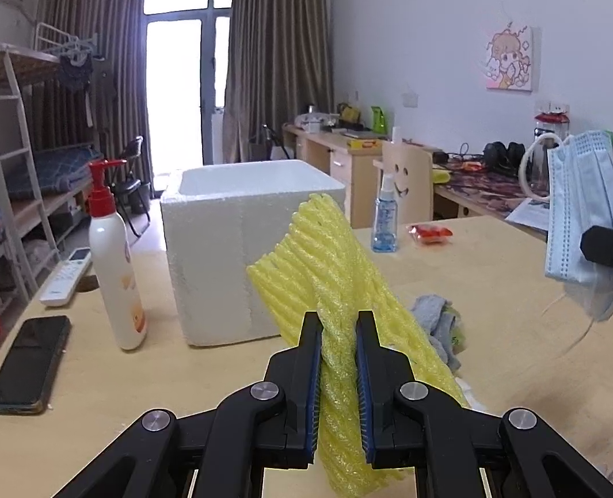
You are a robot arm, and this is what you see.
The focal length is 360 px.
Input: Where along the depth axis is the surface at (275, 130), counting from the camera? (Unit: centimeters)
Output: Looks like 355.5cm.
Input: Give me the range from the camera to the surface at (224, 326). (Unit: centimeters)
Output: About 35.8cm.
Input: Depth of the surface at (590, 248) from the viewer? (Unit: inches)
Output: Approximately 5.4in.
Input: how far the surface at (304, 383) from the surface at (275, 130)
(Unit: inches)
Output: Looks like 145.9in.
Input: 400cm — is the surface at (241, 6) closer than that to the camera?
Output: yes
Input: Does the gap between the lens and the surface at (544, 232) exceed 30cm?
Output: yes
